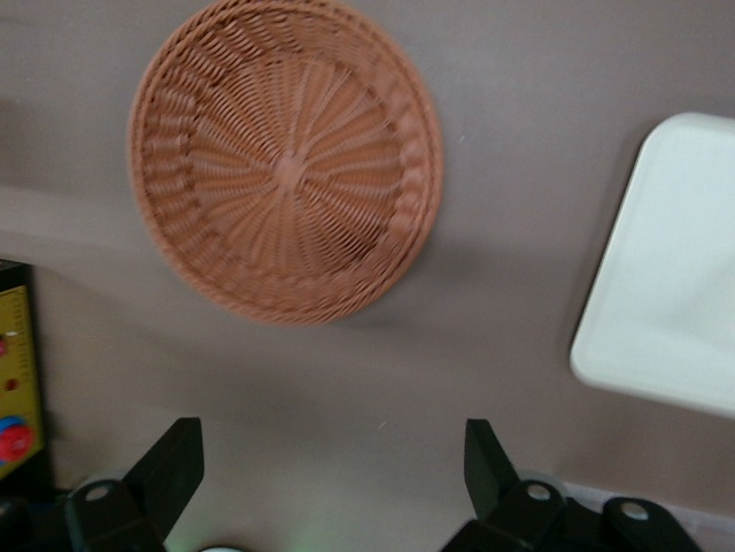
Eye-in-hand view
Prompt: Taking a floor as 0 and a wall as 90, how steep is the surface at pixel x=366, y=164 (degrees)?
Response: Roughly 2 deg

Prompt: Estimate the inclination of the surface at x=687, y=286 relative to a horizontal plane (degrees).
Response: Roughly 0 deg

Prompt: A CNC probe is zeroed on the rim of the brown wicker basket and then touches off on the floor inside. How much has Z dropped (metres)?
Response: Roughly 0.047 m

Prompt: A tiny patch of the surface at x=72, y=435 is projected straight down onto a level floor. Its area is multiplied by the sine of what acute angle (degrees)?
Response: Roughly 90 deg

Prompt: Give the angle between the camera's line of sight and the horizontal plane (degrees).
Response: Roughly 72 deg

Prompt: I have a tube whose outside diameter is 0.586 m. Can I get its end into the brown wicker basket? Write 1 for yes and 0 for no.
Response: 0

